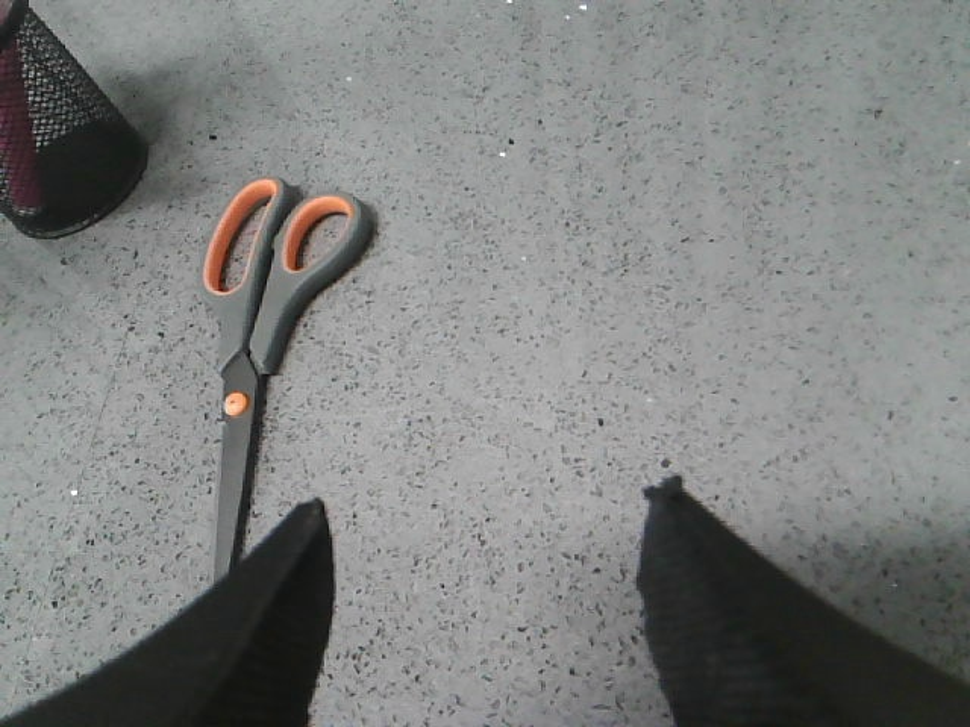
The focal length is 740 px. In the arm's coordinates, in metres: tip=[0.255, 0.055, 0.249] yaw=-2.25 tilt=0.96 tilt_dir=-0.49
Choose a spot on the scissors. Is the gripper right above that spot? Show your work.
Scissors: at (250, 335)
Spot straight below the gripper: (617, 683)
Offset right in the picture ~ -0.139 m
Offset up in the picture ~ 0.146 m
Picture right, in the arm's axes = (cos(yaw), sin(yaw)) = (cos(-2.25), sin(-2.25)) = (-0.628, -0.778)
Picture up, in the arm's axes = (-sin(yaw), cos(yaw)) = (0.778, -0.628)
Move = offset right * picture right + offset up * picture up = -0.139 * (-0.628, -0.778) + 0.146 * (0.778, -0.628) = (0.201, 0.016) m
Goal = tip + move = (0.255, 0.055) + (0.201, 0.016) = (0.456, 0.071) m
Distance to move = sqrt(0.201**2 + 0.016**2) = 0.202 m
Lined up (within 0.02 m)? 0.202 >= 0.02, so no
